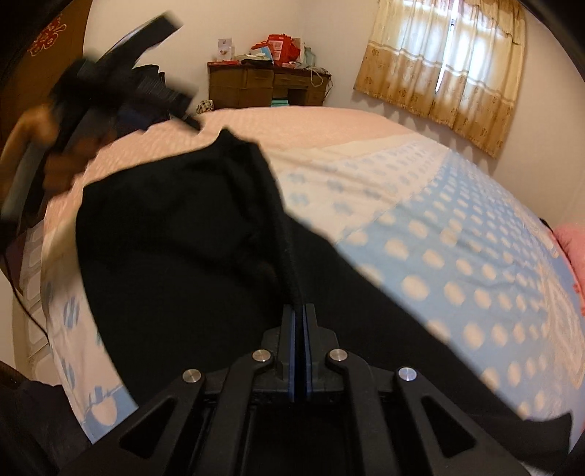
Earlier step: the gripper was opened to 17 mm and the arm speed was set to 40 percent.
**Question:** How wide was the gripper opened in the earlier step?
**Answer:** 17 mm

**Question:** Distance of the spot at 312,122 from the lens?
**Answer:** 59.7 cm

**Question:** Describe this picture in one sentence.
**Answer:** A black garment lies spread on a bed with a dotted sheet, while a blurry hand holds a dark device at the left and a desk and curtains are in the background.

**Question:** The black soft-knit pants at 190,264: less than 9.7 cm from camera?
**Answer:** Nope

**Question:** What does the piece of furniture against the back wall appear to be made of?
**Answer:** Dark brown wood

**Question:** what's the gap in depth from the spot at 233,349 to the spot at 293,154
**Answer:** 24.4 cm

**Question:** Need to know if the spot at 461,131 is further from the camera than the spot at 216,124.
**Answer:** Yep

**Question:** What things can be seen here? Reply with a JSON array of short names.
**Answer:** ["black garment", "bed", "dotted sheet", "hand", "dark handheld device", "wooden desk", "red item", "curtains"]

